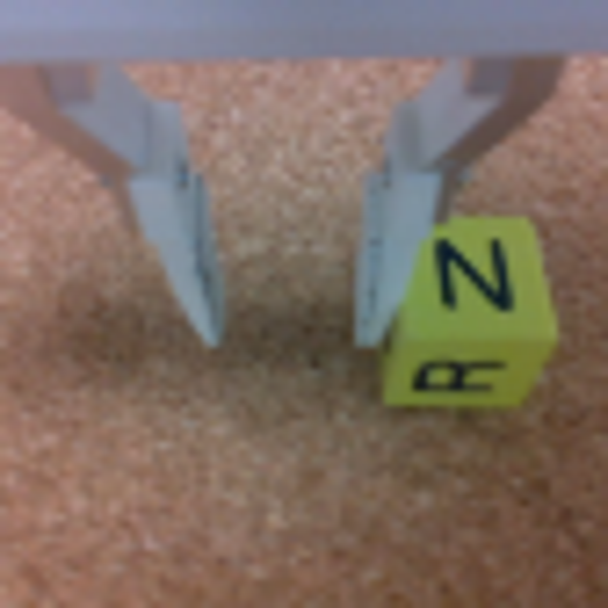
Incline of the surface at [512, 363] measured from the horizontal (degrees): 89
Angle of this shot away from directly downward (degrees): 34
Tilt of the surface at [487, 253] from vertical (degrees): 87
